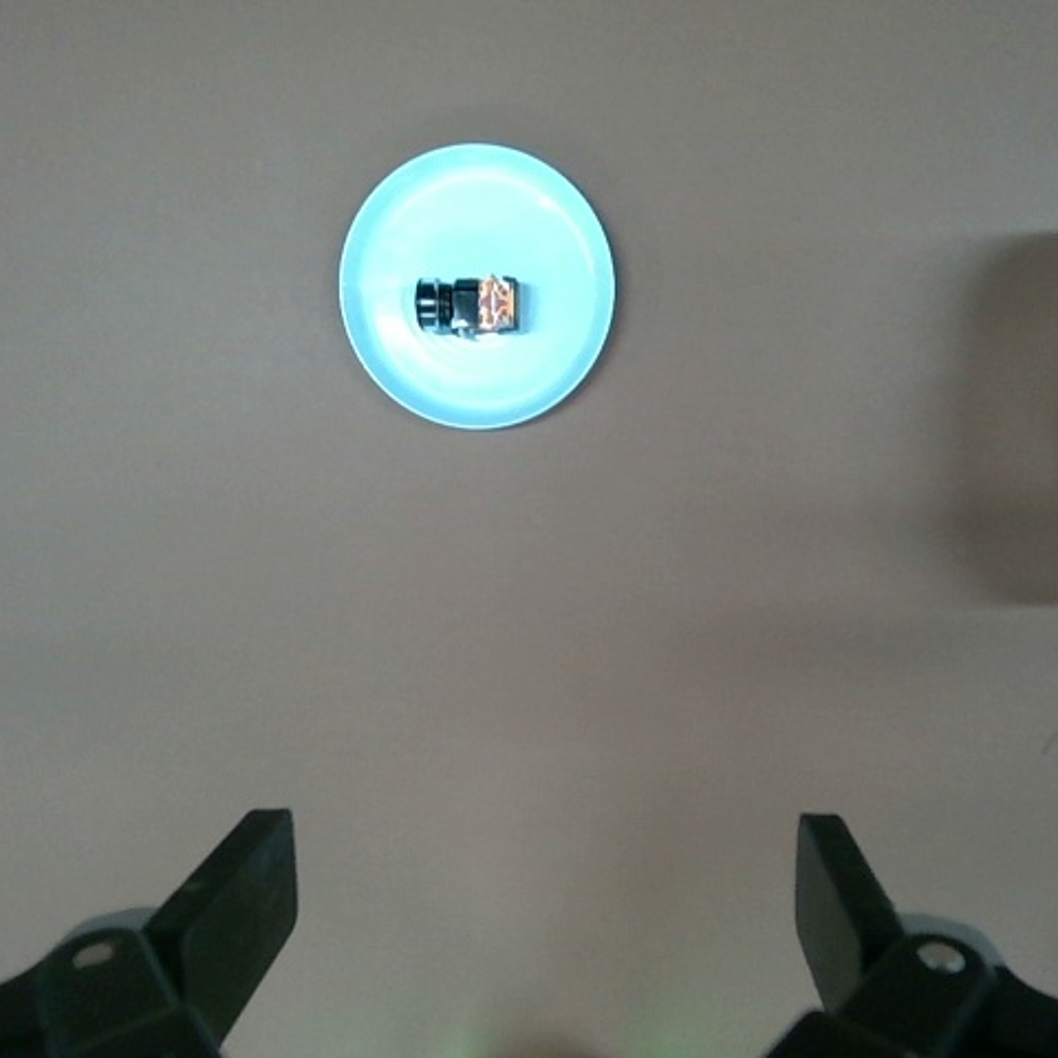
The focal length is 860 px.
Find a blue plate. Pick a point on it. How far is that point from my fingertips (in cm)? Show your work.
Where the fingertips would meet: at (546, 861), depth ~ 16.4 cm
Blue plate: at (472, 210), depth ~ 57.5 cm
Forward = object depth - fingertip depth = 57.5 - 16.4 = 41.1 cm
Right of the fingertips ~ -7.5 cm
Down from the fingertips ~ -28.4 cm
Total distance = sqrt(forward**2 + right**2 + down**2) = sqrt(41.1**2 + (-7.5)**2 + (-28.4)**2) = 50.5 cm
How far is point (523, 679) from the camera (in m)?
0.629
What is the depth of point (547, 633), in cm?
62.4
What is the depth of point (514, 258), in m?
0.580
